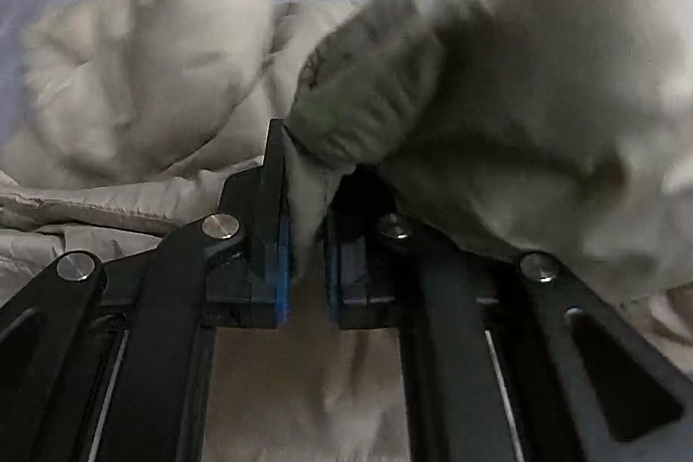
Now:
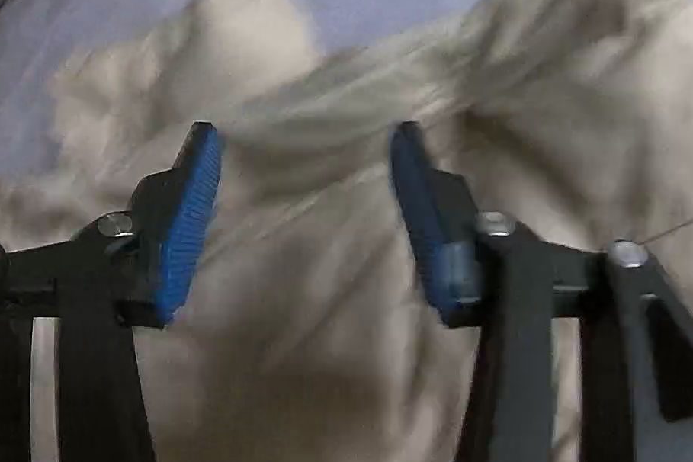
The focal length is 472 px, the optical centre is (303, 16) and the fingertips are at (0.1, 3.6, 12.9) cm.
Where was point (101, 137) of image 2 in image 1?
[76, 86]
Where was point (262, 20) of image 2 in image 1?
out of view
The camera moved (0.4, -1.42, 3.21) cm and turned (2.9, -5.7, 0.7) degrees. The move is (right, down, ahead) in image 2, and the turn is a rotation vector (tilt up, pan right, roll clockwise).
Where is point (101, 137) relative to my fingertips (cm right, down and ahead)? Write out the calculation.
Match in image 1: (76, 86)
Lens distortion: too large to triangulate
Depth ≈ 25.6 cm
Right of the camera ≈ -12.0 cm
Down from the camera ≈ 7.2 cm
Offset = (right, down, depth) − fingertips = (-12.0, 7.2, 25.6) − (0.1, 3.6, 12.9) = (-12.1, 3.6, 12.7) cm
Is that point where the fingertips would close? no
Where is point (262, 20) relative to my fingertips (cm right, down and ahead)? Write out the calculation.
Match in image 1: out of view, so can't triangulate
Depth ≈ 20.3 cm
Right of the camera = (x − centre x) × depth ÷ focal length = (262 − 303) × 20.3 ÷ 472 = -1.8 cm
Down from the camera = (y − centre y) × depth ÷ focal length = (20 − 16) × 20.3 ÷ 472 = 0.2 cm
Offset = (right, down, depth) − fingertips = (-1.8, 0.2, 20.3) − (0.1, 3.6, 12.9) = (-1.9, -3.4, 7.4) cm
Is that point where the fingertips would close? no
